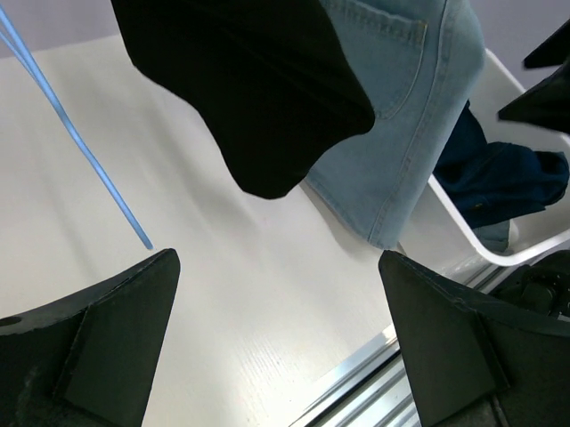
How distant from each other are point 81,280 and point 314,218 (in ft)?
1.133

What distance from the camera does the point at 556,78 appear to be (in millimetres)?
305

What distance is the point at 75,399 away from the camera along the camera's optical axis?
7.6cm

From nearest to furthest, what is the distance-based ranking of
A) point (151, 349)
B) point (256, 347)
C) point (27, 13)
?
point (151, 349) → point (256, 347) → point (27, 13)

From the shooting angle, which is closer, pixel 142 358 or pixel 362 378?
pixel 142 358

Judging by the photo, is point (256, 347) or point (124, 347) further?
point (256, 347)

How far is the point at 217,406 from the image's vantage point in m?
0.418

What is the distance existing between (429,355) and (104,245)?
479mm

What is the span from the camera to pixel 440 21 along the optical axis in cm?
27.7

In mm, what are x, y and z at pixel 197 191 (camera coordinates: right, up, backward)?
(-140, 39, -546)

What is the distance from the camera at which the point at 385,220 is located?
0.446 m

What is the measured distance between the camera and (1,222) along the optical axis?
1.533 ft

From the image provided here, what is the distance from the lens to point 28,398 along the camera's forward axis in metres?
0.064

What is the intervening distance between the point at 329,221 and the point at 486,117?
33.8 cm

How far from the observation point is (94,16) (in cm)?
59.7

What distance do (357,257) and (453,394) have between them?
46.5cm

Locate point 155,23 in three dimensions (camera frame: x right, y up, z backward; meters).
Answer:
(-0.111, 0.164, -0.292)
